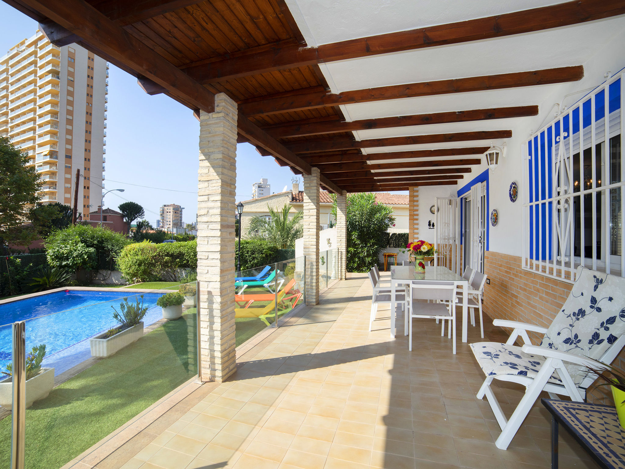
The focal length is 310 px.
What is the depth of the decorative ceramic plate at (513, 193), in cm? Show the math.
Edge pixels: (513, 181), (513, 202)
Actual size ≈ 28.9 cm
Size in pixels = 202 - 181 = 21 px
Depth = focal length × actual size / size in pixels = 310 × 28.9 / 21 = 426.6 cm
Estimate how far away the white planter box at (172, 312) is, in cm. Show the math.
Edge pixels: (162, 312), (182, 312)
Actual size ≈ 17.6 cm
Size in pixels = 182 - 162 = 20 px
Depth = focal length × actual size / size in pixels = 310 × 17.6 / 20 = 272.8 cm
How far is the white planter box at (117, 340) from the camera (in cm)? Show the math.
Edge pixels: (90, 349), (143, 333)
Actual size ≈ 36.7 cm
Size in pixels = √((143 - 90)² + (349 - 333)²) = 55 px
Depth = focal length × actual size / size in pixels = 310 × 36.7 / 55 = 206.9 cm
